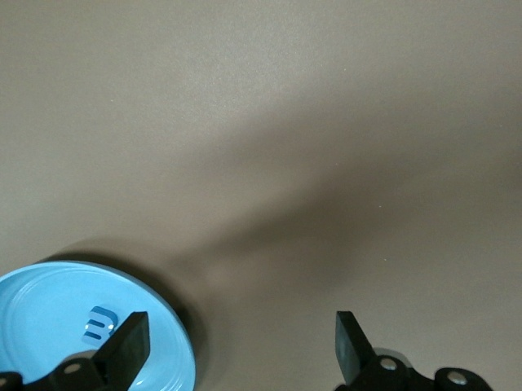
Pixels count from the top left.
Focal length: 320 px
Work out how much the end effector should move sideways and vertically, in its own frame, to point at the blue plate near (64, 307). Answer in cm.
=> left by 16.9 cm, then down by 4.6 cm
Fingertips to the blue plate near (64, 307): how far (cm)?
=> 20.9 cm
